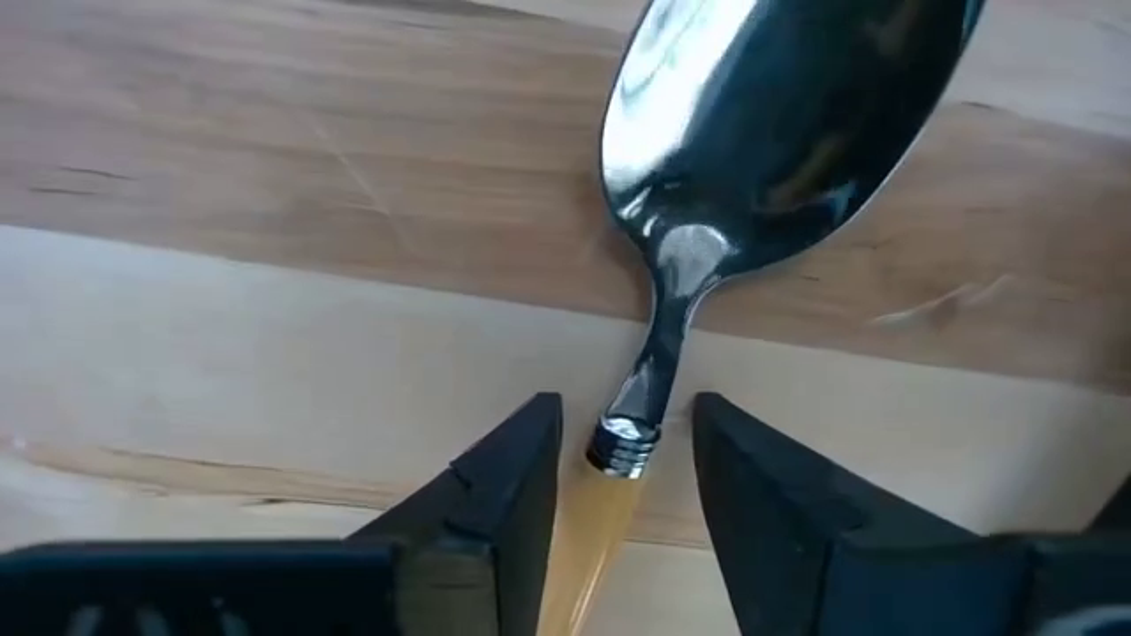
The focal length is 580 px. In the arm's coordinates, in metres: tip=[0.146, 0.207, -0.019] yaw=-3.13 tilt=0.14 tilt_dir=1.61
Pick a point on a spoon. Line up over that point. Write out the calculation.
Spoon: at (760, 143)
Where the gripper would land: (632, 417)
Offset right in the picture ≈ 0.013 m
Offset up in the picture ≈ 0.054 m
Picture right, in the arm's axes = (cos(yaw), sin(yaw)) = (cos(-3.13), sin(-3.13)) = (-1.000, -0.012)
Picture up, in the arm's axes = (-sin(yaw), cos(yaw)) = (0.012, -1.000)
Move = offset right · picture right + offset up · picture up = 0.013 · (-1.000, -0.012) + 0.054 · (0.012, -1.000) = (-0.012, -0.054) m
Target = tip + move = (0.146, 0.207) + (-0.012, -0.054) = (0.134, 0.153) m
Distance to move = √((-0.012)² + (-0.054)²) = 0.055 m
Already lined up (within 0.02 m)? 0.055 ≥ 0.02, so no
